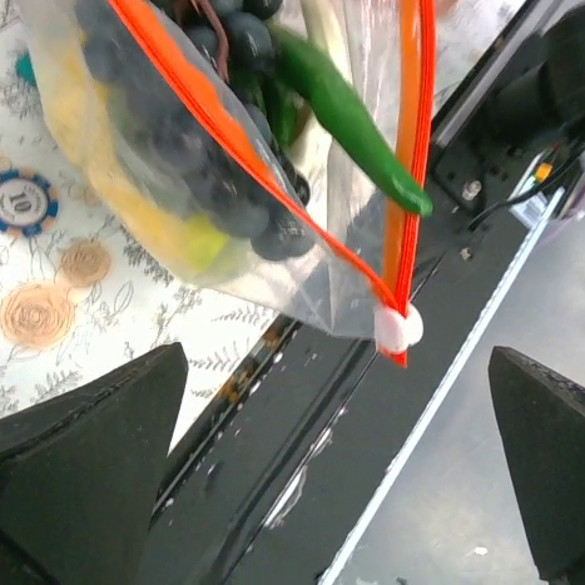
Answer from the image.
Where in the image can you see a white slider? Answer: [396, 325]
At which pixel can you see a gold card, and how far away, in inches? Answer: Not visible
Where in the image do you see a green pod, and how far from the camera (in inches)? Answer: [348, 115], 6.6 in
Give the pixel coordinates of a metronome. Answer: Not found
